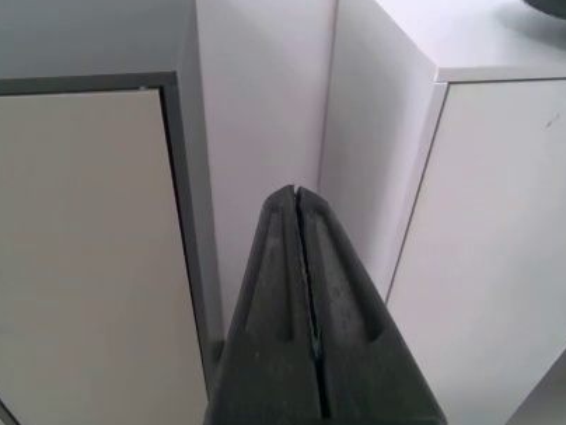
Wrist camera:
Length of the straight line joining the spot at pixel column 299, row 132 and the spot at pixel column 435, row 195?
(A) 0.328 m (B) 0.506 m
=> A
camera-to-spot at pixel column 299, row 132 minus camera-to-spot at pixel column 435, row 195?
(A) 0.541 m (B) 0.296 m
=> B
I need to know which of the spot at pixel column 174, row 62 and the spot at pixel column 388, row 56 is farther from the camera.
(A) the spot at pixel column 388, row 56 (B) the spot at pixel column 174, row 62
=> A
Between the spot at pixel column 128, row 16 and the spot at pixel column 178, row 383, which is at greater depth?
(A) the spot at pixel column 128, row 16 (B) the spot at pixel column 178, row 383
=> B
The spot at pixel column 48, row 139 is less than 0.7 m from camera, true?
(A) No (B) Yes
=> B
